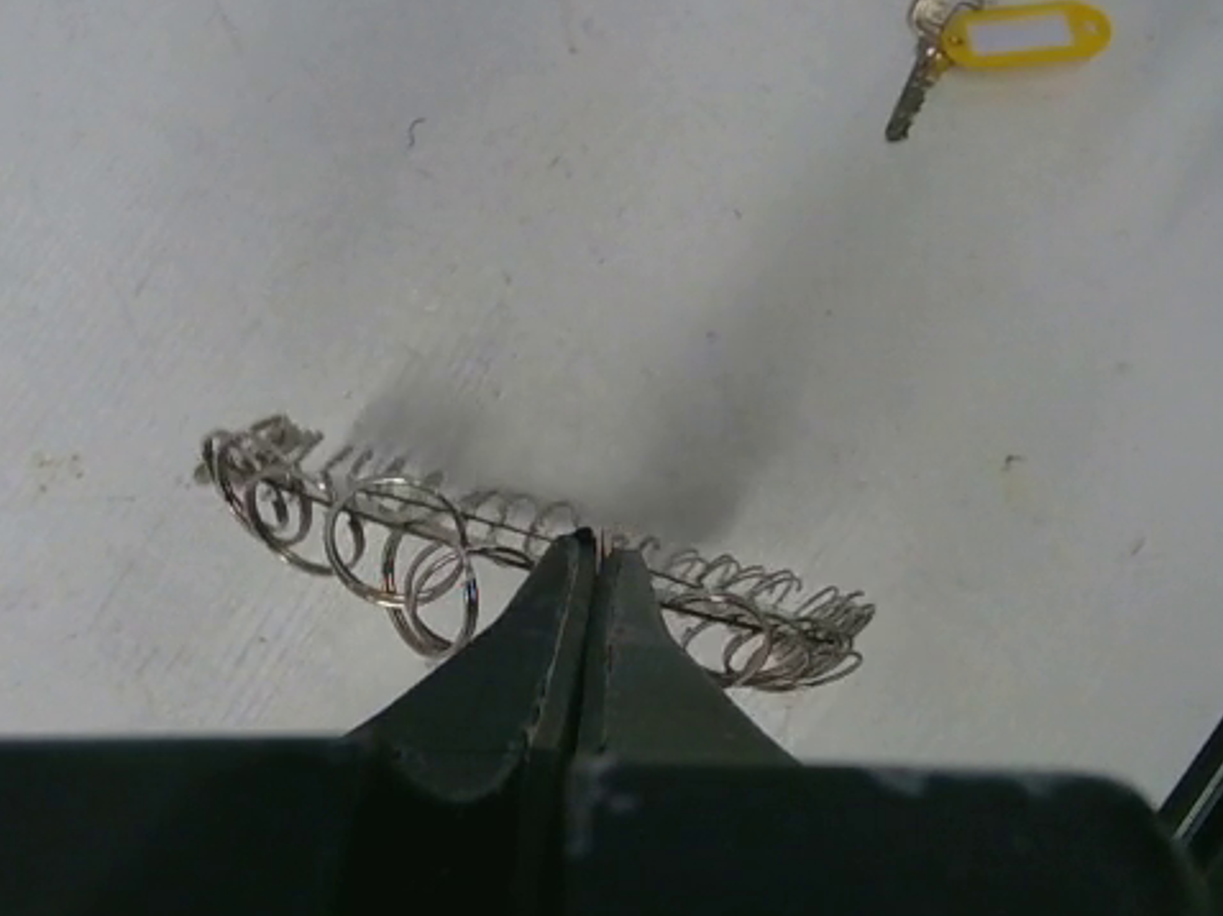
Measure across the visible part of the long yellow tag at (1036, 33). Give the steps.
True span ≈ 4.9 cm
Edge pixels: (942, 43), (1110, 27)
Span in pixels = sqrt((1110 - 942)^2 + (43 - 27)^2) = 169 px
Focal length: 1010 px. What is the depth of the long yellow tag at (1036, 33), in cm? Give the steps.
Distance from the camera = focal length * true span / span in pixels = 1010 * 4.9 / 169 = 29.3 cm
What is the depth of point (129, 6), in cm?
29.3
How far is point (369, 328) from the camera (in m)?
0.302
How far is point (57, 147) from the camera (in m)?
0.294
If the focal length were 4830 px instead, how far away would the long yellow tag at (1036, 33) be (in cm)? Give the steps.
Distance from the camera = focal length * true span / span in pixels = 4830 * 4.9 / 169 = 140.0 cm
